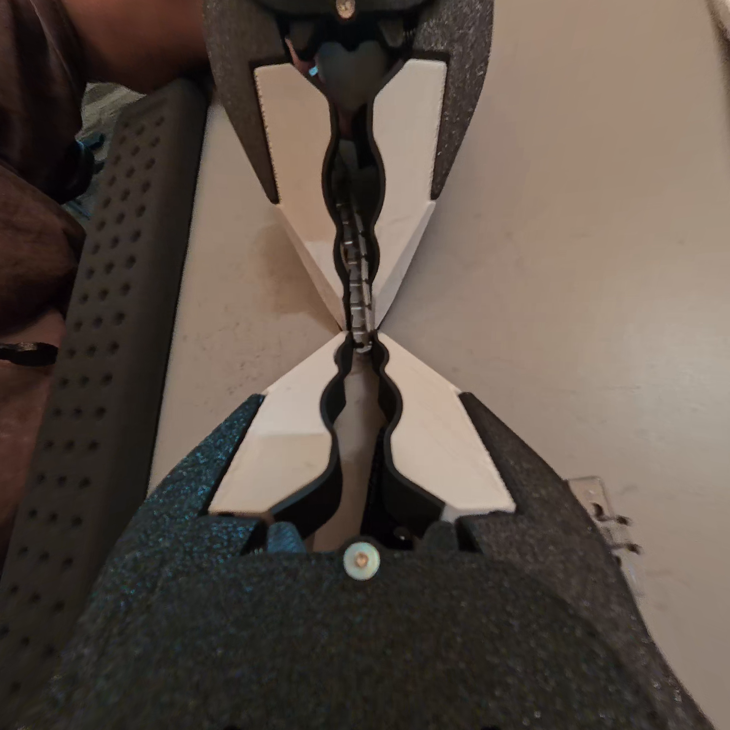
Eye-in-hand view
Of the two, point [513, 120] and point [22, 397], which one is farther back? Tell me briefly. Point [22, 397], it's more distant.
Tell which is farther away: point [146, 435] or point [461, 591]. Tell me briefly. It's point [146, 435].
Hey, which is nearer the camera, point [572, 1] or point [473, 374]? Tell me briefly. Point [473, 374] is the nearer one.
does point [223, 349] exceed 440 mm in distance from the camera No
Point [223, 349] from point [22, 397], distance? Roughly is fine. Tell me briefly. Approximately 234 mm.
